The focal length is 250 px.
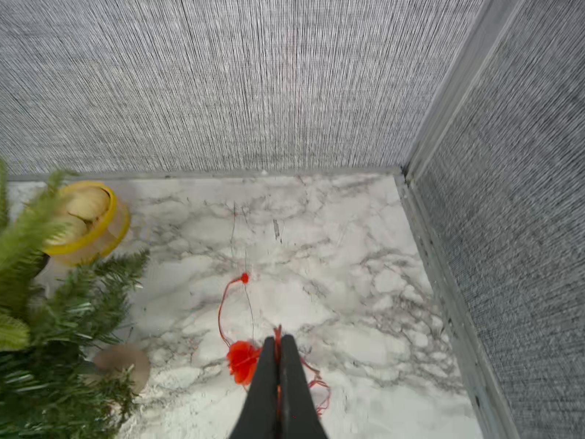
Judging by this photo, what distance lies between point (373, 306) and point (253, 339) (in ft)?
0.73

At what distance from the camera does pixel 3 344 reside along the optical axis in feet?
0.46

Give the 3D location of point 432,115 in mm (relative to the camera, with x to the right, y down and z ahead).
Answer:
(289, -203, 522)

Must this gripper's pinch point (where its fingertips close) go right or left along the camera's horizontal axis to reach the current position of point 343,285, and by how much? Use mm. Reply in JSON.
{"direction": "right", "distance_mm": 101}

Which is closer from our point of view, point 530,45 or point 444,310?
point 530,45

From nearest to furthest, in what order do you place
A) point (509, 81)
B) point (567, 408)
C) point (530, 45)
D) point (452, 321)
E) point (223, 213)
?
point (567, 408)
point (530, 45)
point (509, 81)
point (452, 321)
point (223, 213)

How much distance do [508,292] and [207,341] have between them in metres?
0.50

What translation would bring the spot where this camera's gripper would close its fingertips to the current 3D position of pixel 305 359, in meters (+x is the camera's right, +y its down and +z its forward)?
(0.025, 0.167, 0.316)

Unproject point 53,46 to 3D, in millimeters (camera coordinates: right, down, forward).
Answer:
(-430, -290, 408)

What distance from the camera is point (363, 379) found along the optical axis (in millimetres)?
400

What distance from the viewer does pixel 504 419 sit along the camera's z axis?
1.307ft

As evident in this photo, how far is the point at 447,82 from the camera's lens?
1.548 feet

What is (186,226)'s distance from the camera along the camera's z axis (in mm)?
551

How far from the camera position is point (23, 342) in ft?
0.48

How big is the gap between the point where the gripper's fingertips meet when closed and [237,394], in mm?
363

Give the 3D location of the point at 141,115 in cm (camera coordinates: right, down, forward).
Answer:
(-32.5, -20.9, 50.4)

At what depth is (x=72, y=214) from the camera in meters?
0.49

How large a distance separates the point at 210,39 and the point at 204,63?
0.04 metres

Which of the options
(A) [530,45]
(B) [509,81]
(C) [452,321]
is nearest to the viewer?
(A) [530,45]

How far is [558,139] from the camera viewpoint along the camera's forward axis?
34.3 cm

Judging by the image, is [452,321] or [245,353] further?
[452,321]

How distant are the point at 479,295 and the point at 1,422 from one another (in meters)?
0.63

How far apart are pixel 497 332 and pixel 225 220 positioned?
0.54m

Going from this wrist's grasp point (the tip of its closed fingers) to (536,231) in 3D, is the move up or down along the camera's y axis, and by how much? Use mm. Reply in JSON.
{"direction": "up", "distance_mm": 33}

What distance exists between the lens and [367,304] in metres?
0.47

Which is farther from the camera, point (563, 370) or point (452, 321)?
point (452, 321)
